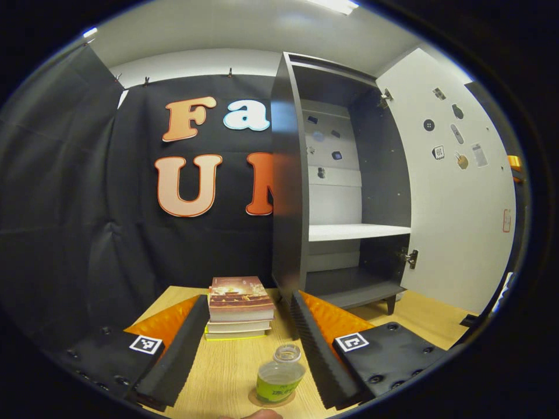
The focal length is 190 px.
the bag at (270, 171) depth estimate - Not in view
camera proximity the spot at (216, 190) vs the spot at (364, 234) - The spot at (364, 234)
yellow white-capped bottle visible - No
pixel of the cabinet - (342, 192)
